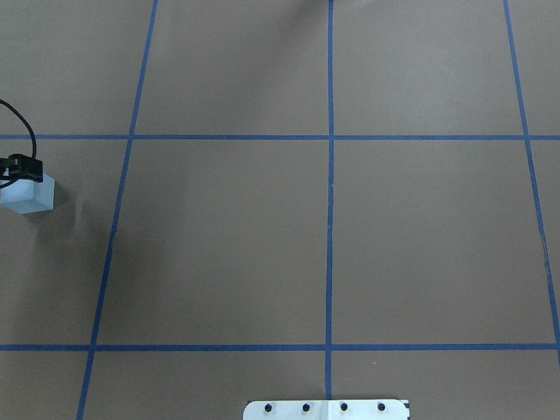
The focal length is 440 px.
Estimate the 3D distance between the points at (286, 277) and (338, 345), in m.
0.150
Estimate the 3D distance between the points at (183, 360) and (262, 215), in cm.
28.3
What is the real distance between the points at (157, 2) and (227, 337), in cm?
76.3
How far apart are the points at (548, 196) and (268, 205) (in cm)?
54.1
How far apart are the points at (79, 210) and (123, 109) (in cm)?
22.4
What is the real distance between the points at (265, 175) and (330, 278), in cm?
23.8
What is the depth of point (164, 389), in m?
0.732
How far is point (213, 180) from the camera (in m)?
0.864
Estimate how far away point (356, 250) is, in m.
0.819
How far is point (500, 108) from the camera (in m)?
0.931
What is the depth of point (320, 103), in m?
0.930
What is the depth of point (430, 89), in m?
0.942
